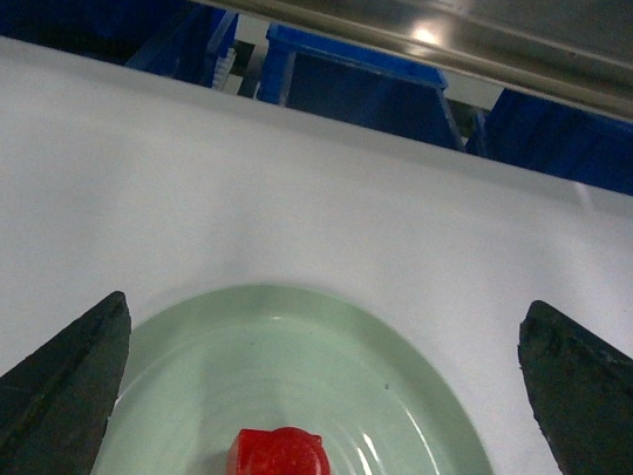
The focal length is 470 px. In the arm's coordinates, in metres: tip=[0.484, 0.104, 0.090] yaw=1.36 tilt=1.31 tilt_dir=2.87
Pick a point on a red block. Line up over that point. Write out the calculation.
Red block: pixel (279, 454)
Spot straight below the gripper: (262, 428)
Error right in the image ~ 0.005 m
Error up in the image ~ -0.008 m
Image right, in the arm's axes = (cos(yaw), sin(yaw)) = (cos(1.36), sin(1.36)) = (0.209, 0.978)
Image up, in the arm's axes = (-sin(yaw), cos(yaw)) = (-0.978, 0.209)
Move = error right * image right + error up * image up = 0.005 * (0.209, 0.978) + (-0.008) * (-0.978, 0.209) = (0.009, 0.003) m
New position = tip + move = (0.484, 0.104) + (0.009, 0.003) = (0.493, 0.107) m
Length of the move = sqrt(0.009**2 + 0.003**2) = 0.009 m
Lined up before the move (within 0.02 m)? 0.009 < 0.02, so yes
